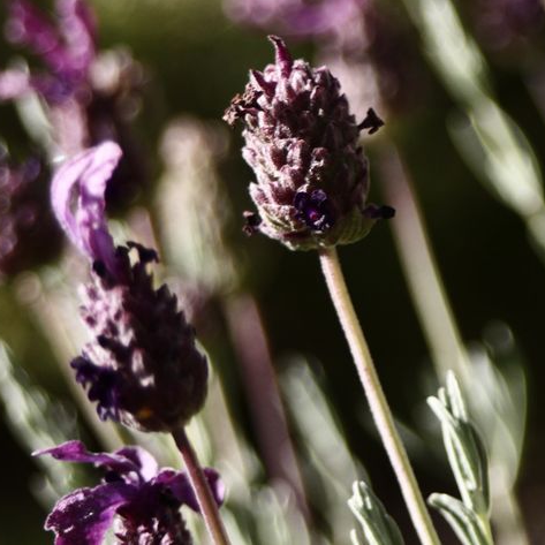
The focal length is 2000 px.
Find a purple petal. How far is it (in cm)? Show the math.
Position in the image: (86, 199)
Edges: (86, 150), (86, 256)
Apparent size = 256 - 150 = 106 px
Physical size ~ 1.4 cm
Depth = focal length * physical size / apparent size = 2000 * 1.4 / 106 = 26.4 cm
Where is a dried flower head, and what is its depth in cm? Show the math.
Position in the image: (127, 311)
Edges: (74, 157), (166, 431)
Apparent size = sqrt((166 - 74)**2 + (431 - 157)**2) = 289 px
Physical size ~ 3.7 cm
Depth = focal length * physical size / apparent size = 2000 * 3.7 / 289 = 25.6 cm
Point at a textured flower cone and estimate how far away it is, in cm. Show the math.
Position in the image: (303, 156)
Edges: (271, 38), (331, 245)
Apparent size = sqrt((331 - 271)**2 + (245 - 38)**2) = 216 px
Physical size ~ 2.7 cm
Depth = focal length * physical size / apparent size = 2000 * 2.7 / 216 = 25.0 cm
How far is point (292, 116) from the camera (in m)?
0.249
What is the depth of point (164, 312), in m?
0.260
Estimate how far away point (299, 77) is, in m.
0.249
